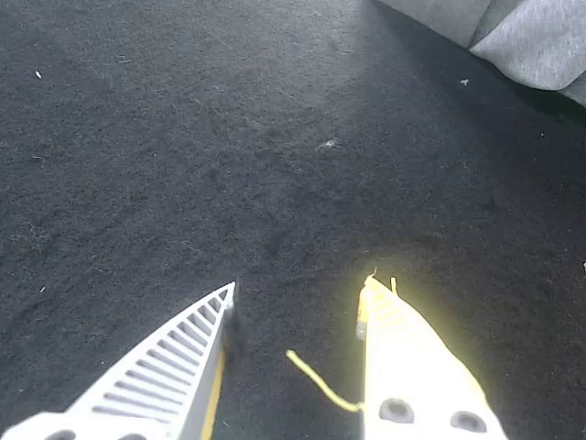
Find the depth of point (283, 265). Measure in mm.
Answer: 223 mm
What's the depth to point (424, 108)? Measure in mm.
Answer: 330 mm
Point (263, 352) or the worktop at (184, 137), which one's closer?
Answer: Point (263, 352)
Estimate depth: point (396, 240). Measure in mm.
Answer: 247 mm
